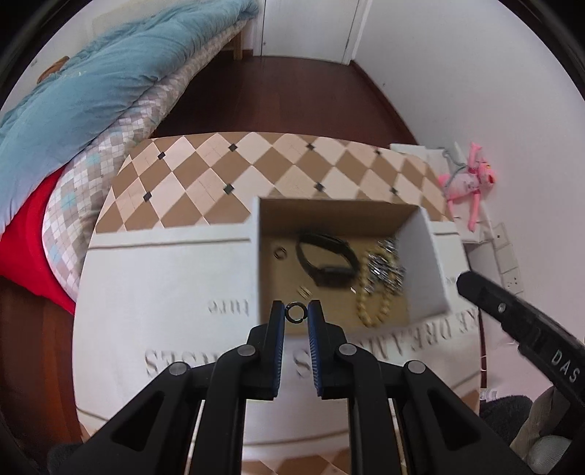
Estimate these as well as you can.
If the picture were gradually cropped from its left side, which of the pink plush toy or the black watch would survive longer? The pink plush toy
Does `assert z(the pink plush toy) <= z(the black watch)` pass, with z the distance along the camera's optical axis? No
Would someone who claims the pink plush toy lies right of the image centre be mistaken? No
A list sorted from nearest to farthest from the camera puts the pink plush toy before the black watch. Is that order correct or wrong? Wrong
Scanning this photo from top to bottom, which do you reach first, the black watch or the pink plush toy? The pink plush toy
